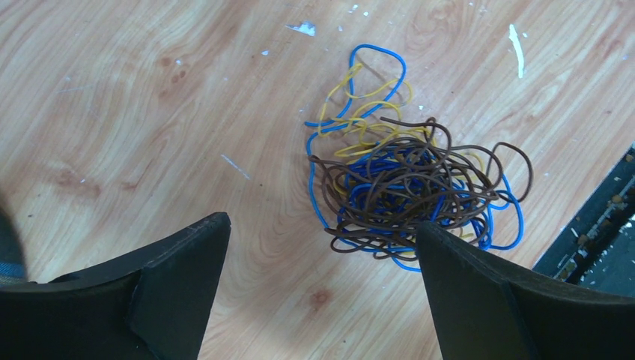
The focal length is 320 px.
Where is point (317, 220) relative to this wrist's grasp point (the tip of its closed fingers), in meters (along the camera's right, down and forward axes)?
(-0.003, 0.005, 0.062)

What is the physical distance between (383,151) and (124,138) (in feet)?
0.51

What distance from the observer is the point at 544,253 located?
0.759ft

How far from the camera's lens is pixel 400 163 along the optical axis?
181 millimetres

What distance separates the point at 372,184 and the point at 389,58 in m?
0.08

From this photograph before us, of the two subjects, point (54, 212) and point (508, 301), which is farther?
point (54, 212)

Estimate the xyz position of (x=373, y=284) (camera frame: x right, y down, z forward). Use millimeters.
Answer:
(34, 70, 222)

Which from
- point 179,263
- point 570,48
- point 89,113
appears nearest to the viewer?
point 179,263

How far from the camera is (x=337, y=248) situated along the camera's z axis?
0.707 feet

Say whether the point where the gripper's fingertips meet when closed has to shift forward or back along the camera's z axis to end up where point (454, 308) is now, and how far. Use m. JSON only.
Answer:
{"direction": "back", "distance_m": 0.046}

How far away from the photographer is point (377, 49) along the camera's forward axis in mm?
185

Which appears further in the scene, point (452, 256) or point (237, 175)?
point (237, 175)

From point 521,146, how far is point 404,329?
15.1 centimetres

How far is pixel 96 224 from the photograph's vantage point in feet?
0.65

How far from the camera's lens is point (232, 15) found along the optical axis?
0.19 meters

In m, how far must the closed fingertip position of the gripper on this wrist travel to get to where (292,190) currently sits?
0.06

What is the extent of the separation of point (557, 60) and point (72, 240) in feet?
1.09

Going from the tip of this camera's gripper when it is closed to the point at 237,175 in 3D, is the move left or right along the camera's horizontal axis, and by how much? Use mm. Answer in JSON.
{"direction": "left", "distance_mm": 53}

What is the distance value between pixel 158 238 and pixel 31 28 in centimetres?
13.8

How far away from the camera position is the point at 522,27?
0.21 metres

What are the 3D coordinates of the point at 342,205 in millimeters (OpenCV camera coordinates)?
(12, 14, 197)

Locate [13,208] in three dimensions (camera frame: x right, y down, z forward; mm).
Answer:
(-186, 15, 192)

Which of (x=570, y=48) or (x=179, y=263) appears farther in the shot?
(x=570, y=48)

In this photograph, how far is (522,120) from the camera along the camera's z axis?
0.706 ft

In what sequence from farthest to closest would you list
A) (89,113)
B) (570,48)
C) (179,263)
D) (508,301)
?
(570,48) → (89,113) → (179,263) → (508,301)

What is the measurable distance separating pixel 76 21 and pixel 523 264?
326 millimetres

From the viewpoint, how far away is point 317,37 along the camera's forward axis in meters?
0.20
